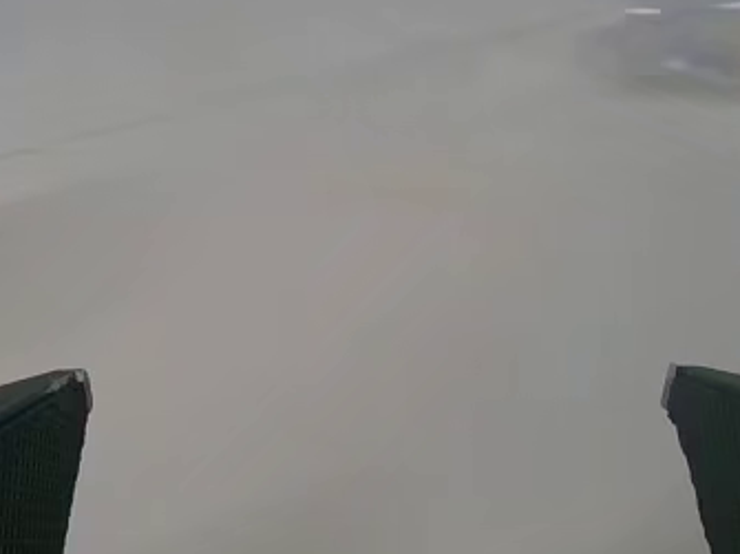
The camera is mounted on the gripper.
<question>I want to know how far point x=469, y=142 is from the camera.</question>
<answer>257 millimetres.</answer>
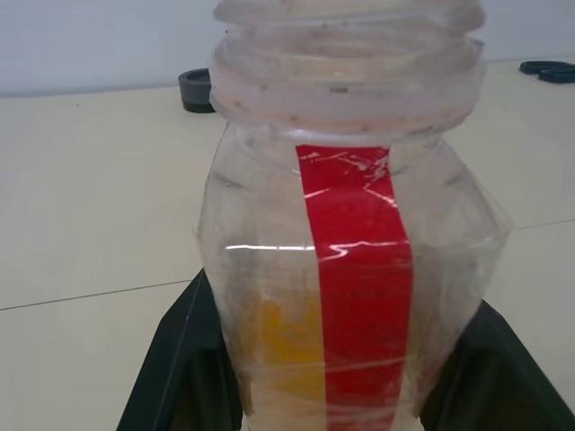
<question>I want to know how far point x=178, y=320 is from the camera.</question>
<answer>66 millimetres.</answer>
